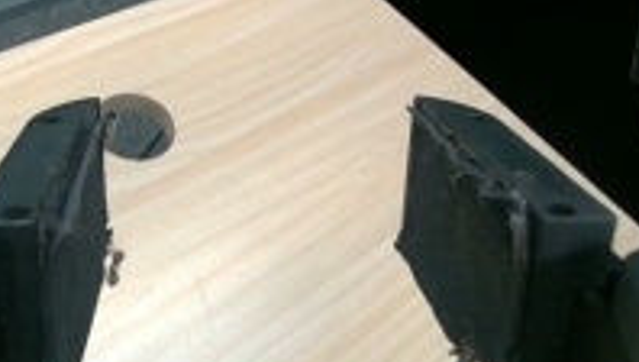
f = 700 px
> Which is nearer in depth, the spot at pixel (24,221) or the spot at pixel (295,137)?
the spot at pixel (24,221)
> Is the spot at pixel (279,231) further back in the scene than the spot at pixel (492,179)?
yes
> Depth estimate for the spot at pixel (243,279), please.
approx. 37.0 centimetres
